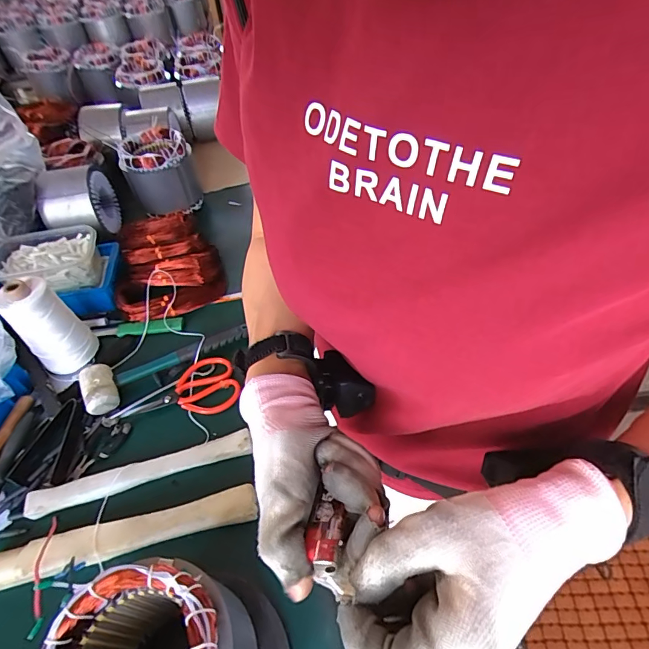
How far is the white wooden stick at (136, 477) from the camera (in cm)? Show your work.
Endpoints: (24, 509), (249, 439)
True span ~ 32.8 cm
Span in the image = sqrt((249 - 24)**2 + (509 - 439)**2) = 236 px
Focal length ~ 420 px
Depth = focal length * true span / span in the image = 420 * 32.8 / 236 = 58.4 cm
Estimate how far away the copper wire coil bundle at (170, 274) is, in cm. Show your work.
Endpoints: (116, 290), (225, 289)
True span ~ 22.9 cm
Span in the image = sqrt((225 - 116)**2 + (290 - 289)**2) = 109 px
Depth = focal length * true span / span in the image = 420 * 22.9 / 109 = 88.2 cm
